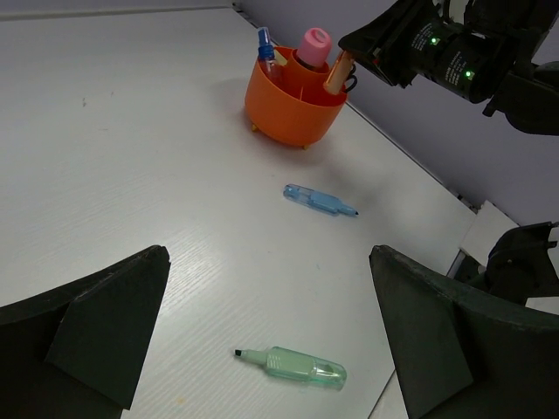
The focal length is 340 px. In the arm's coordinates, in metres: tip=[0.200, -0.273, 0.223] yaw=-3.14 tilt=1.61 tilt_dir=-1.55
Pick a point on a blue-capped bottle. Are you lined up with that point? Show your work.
Blue-capped bottle: at (266, 57)
Spot straight below the gripper: (190, 382)
Error right in the image ~ 0.018 m
Error up in the image ~ 0.395 m
Image right, in the arm's axes = (cos(yaw), sin(yaw)) = (cos(-3.14), sin(-3.14)) = (-1.000, -0.002)
Image up, in the arm's axes = (-sin(yaw), cos(yaw)) = (0.002, -1.000)
Move = error right * image right + error up * image up = 0.018 * (-1.000, -0.002) + 0.395 * (0.002, -1.000) = (-0.017, -0.395) m
Goal = tip + move = (0.200, -0.273) + (-0.017, -0.395) = (0.183, -0.668) m
Length of the move = sqrt((-0.017)**2 + (-0.395)**2) = 0.395 m
Lined up (within 0.02 m)? 0.395 >= 0.02, so no
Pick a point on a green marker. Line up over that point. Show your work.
Green marker: at (280, 362)
Spot straight below the gripper: (190, 382)
Error right in the image ~ 0.082 m
Error up in the image ~ 0.025 m
Image right, in the arm's axes = (cos(yaw), sin(yaw)) = (cos(-3.14), sin(-3.14)) = (-1.000, -0.002)
Image up, in the arm's axes = (-sin(yaw), cos(yaw)) = (0.002, -1.000)
Move = error right * image right + error up * image up = 0.082 * (-1.000, -0.002) + 0.025 * (0.002, -1.000) = (-0.082, -0.025) m
Goal = tip + move = (0.200, -0.273) + (-0.082, -0.025) = (0.118, -0.298) m
Length of the move = sqrt((-0.082)**2 + (-0.025)**2) = 0.086 m
Lined up to begin with (within 0.02 m)? 0.086 >= 0.02, so no
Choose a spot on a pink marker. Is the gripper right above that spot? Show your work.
Pink marker: at (315, 47)
Spot straight below the gripper: (190, 382)
Error right in the image ~ 0.074 m
Error up in the image ~ 0.383 m
Image right, in the arm's axes = (cos(yaw), sin(yaw)) = (cos(-3.14), sin(-3.14)) = (-1.000, -0.002)
Image up, in the arm's axes = (-sin(yaw), cos(yaw)) = (0.002, -1.000)
Move = error right * image right + error up * image up = 0.074 * (-1.000, -0.002) + 0.383 * (0.002, -1.000) = (-0.073, -0.383) m
Goal = tip + move = (0.200, -0.273) + (-0.073, -0.383) = (0.127, -0.656) m
Length of the move = sqrt((-0.073)**2 + (-0.383)**2) = 0.390 m
Lined up (within 0.02 m)? 0.390 >= 0.02, so no
